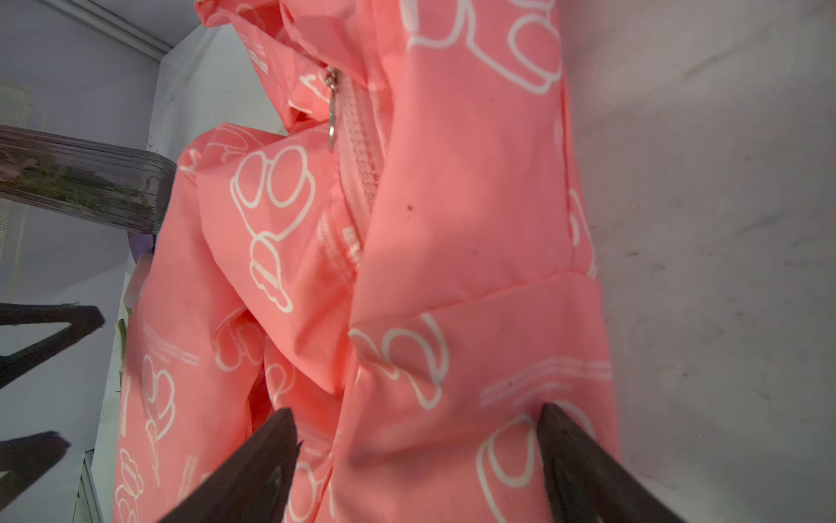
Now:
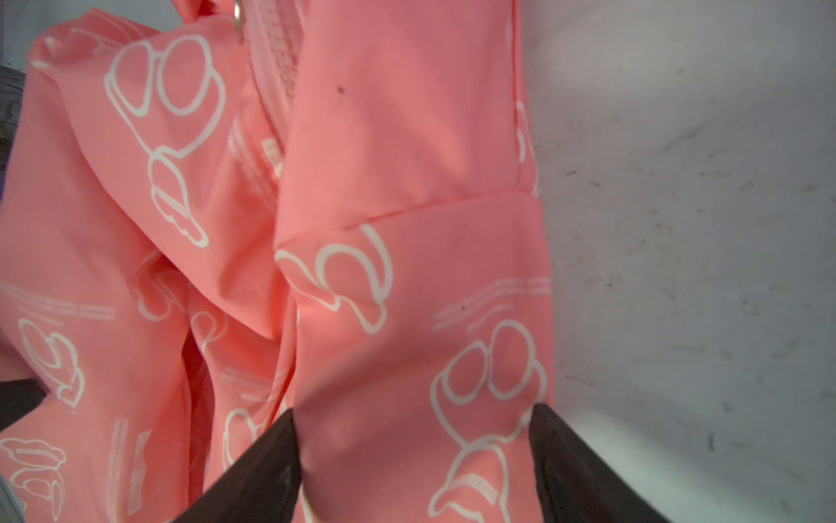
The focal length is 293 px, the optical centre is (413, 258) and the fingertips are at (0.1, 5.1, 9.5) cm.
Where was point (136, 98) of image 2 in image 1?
[250, 194]
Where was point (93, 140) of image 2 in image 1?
[214, 225]
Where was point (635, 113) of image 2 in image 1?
[700, 197]
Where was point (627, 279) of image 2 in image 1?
[705, 370]
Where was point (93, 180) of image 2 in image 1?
[208, 254]
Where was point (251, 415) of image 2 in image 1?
[313, 470]
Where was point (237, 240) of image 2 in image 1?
[314, 306]
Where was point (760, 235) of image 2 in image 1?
out of view
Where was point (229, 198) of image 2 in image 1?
[313, 274]
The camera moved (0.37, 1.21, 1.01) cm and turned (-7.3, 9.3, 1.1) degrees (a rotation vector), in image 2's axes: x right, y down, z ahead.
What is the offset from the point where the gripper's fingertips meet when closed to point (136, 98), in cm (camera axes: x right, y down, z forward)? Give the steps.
In image 1: (250, 194)
Lens distortion: small
Without the rotation = (250, 194) rotated by (7.3, -9.3, -1.1) degrees = (171, 147)
Parallax in y = 147 − 98 = 49 px
Pixels from centre = 147 − 258 = -111 px
Depth = (focal length × move down − pixels from centre × move ahead) / parallax = (293 × 1.21 − (-111) × 1.01) / 49 = (354.53 − (-112.11)) / 49 = 466.64 / 49 = 9.5 cm
Right of the camera ≈ -9.1 cm
Down from the camera ≈ -4.9 cm
Offset = (right, down, depth) − fingertips = (-9.1, -4.9, 9.5) − (0.1, 5.1, 9.5) = (-9.2, -10.0, 0.0) cm
Between the fingers? no
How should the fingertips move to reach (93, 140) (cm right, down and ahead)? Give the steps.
In image 1: (214, 225)
Lens distortion: small, but non-square pixels can throw off triangulation
Depth ≈ 10.6 cm
Right of the camera ≈ -11.6 cm
Down from the camera ≈ -4.0 cm
Offset = (right, down, depth) − fingertips = (-11.6, -4.0, 10.6) − (0.1, 5.1, 9.5) = (-11.7, -9.1, 1.1) cm
Between the fingers? no
